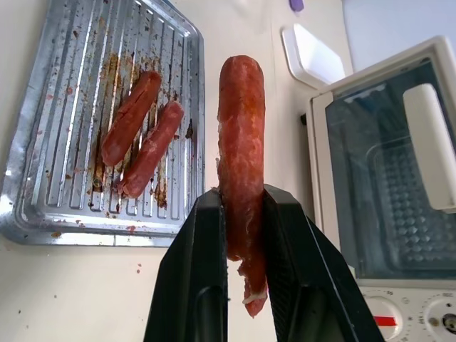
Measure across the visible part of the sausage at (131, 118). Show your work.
Real size ≈ 1.9 cm
Opposite edges: (117, 111), (141, 124)
Size in pixels = √((141 - 117)² + (124 - 111)²) = 27 px
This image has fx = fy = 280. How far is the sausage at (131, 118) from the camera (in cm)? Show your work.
Distance = focal length × real size / size in pixels = 280 × 1.9 / 27 = 19.7 cm
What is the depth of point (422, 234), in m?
0.291
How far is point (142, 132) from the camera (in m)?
0.215
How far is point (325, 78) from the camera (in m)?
0.499
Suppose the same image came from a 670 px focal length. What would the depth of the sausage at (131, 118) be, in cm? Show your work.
Distance = focal length × real size / size in pixels = 670 × 1.9 / 27 = 47.1 cm
